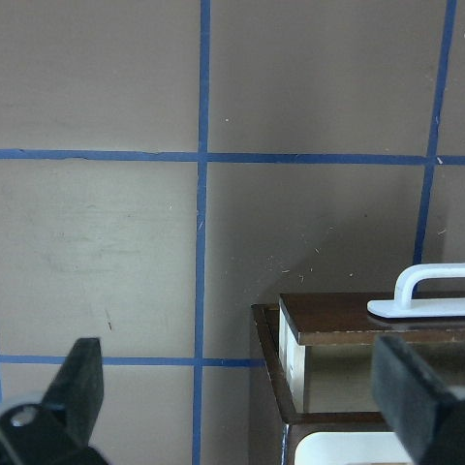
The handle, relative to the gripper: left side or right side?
Right
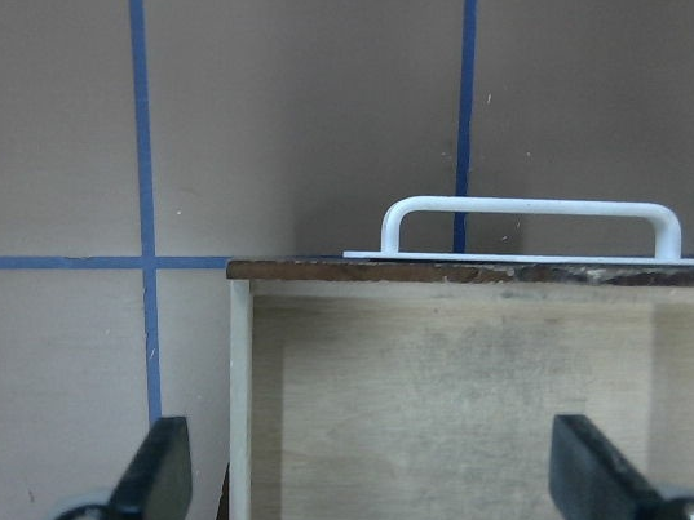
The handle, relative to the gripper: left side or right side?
Right
